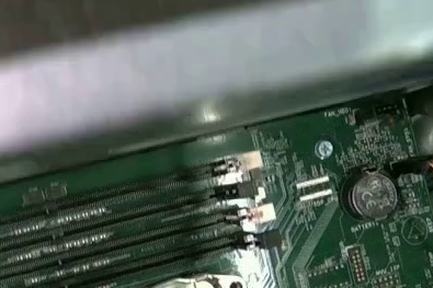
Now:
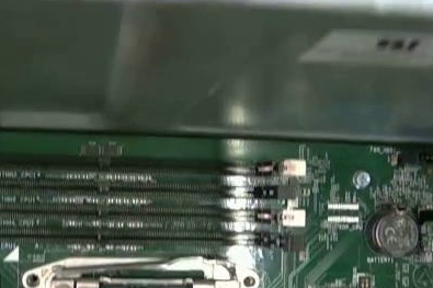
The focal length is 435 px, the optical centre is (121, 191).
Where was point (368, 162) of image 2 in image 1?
[327, 129]
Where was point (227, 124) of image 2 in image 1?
[169, 134]
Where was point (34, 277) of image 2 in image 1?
out of view
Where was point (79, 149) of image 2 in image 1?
[21, 199]
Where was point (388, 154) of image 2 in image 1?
[345, 115]
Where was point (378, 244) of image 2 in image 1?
[358, 212]
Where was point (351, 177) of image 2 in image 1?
[313, 150]
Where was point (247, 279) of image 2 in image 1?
[233, 286]
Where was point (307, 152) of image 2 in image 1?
[261, 137]
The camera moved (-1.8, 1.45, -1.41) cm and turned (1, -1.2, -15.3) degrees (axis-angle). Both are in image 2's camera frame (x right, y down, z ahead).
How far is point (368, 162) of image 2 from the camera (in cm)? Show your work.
In image 1: (327, 129)
Lens distortion: small
With the camera's turn undone = (327, 129) rotated by (-1, 1.2, 15.3) degrees = (346, 194)
Parallax in y = 194 − 162 = 32 px
Pixels from centre = 194 − 191 = 3 px
Depth = (focal length × move down − pixels from centre × move ahead) / parallax = (435 × 1.45 − 3 × (-1.41)) / 32 = (630.75 − (-4.23)) / 32 = 634.98 / 32 = 19.8 cm
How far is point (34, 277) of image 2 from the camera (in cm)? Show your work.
In image 1: out of view, so can't triangulate
Depth ≈ 18.6 cm
